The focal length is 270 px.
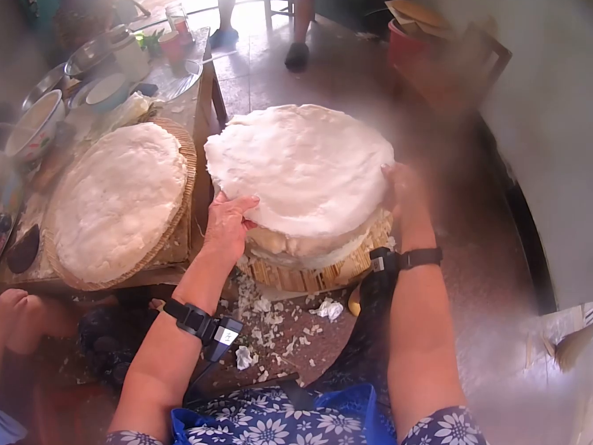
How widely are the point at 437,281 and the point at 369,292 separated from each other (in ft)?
0.500

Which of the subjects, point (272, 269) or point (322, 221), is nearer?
point (322, 221)

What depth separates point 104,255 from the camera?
385 mm

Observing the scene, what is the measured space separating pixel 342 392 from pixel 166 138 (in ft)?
1.762

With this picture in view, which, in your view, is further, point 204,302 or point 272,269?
point 272,269

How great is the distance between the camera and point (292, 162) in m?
0.493

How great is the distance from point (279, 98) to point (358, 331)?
1.170m

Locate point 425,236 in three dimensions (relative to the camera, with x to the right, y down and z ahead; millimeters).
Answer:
(196, 20, 380)

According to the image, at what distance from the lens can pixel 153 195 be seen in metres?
0.436

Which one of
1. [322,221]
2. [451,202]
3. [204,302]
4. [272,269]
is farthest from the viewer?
[451,202]

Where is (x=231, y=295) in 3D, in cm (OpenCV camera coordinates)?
(-20.8, 23.7, 83.5)

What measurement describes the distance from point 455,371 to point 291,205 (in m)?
0.353

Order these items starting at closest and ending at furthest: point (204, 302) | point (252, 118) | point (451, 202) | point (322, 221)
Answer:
point (204, 302)
point (322, 221)
point (252, 118)
point (451, 202)

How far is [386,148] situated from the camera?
507mm

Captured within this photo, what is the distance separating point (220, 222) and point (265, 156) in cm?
17.1

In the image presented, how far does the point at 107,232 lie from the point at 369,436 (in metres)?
0.505

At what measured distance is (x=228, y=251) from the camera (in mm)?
362

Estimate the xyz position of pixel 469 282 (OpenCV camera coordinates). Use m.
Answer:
(0.656, 0.227, 0.855)

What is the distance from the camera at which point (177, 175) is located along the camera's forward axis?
448 millimetres

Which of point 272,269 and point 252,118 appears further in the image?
point 272,269

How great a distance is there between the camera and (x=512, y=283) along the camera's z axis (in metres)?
0.867

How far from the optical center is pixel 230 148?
18.04 inches

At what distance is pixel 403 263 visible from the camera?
14.85 inches
